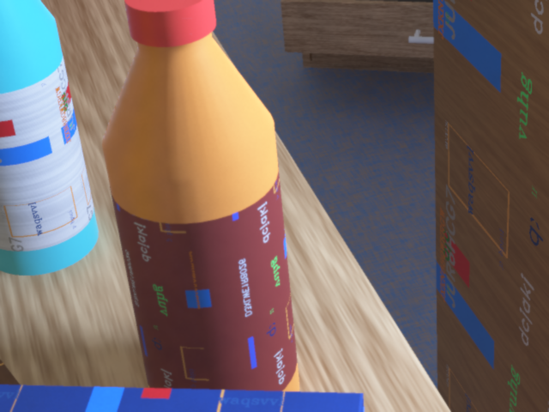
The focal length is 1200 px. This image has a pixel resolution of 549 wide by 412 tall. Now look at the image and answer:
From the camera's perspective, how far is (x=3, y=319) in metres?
0.563

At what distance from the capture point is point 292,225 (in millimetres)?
607

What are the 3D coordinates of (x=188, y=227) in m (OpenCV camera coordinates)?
(-0.030, 0.008, 0.424)

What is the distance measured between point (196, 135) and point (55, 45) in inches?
6.34

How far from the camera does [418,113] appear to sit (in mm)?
2116

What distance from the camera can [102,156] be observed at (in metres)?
0.678

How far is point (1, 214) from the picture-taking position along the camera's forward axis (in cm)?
57.0

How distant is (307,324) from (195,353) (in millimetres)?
95

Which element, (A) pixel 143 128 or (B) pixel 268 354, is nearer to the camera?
(A) pixel 143 128

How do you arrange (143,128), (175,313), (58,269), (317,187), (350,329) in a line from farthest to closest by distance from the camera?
(317,187) → (58,269) → (350,329) → (175,313) → (143,128)

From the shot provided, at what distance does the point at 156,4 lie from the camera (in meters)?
0.400

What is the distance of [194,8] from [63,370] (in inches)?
7.94

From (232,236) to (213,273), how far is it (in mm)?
16

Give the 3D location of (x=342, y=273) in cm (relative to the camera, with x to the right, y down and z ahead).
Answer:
(3.2, 3.2, 57.0)

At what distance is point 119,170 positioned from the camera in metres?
0.422

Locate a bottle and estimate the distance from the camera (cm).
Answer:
(199, 209), 42.0 cm

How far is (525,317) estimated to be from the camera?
0.964 meters

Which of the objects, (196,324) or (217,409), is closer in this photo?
(217,409)
